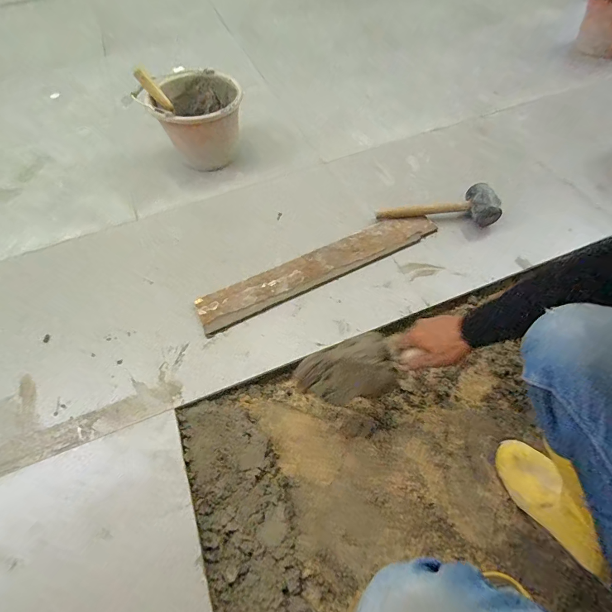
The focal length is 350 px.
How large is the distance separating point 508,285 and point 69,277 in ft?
3.523

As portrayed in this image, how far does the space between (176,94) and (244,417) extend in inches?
38.87

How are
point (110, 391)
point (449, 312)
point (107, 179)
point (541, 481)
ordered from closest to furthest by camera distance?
point (541, 481), point (110, 391), point (449, 312), point (107, 179)

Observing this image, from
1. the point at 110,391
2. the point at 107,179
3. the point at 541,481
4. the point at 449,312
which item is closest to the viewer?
the point at 541,481

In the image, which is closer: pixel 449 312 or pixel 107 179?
pixel 449 312

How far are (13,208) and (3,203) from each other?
0.163 feet

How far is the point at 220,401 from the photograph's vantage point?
0.725 meters

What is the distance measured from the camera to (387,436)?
0.689 metres

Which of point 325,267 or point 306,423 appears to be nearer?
point 306,423

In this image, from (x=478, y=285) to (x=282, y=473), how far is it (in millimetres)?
604

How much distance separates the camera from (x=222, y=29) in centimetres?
171.3

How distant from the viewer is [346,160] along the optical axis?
1.085 m

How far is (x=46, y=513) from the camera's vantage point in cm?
61.5

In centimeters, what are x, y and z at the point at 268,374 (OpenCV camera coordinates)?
(-8.2, 14.8, 75.7)

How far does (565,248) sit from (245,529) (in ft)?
3.094

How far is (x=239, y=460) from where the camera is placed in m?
0.670

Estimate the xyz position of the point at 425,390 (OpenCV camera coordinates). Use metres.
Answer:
(0.251, 0.178, 0.735)

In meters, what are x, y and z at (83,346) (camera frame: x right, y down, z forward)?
(-0.508, 0.093, 0.797)

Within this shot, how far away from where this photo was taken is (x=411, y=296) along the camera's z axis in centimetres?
82.5

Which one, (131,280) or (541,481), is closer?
(541,481)

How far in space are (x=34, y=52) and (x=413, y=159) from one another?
184.3cm

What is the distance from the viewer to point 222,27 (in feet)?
5.592

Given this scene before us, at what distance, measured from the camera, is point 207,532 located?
599mm
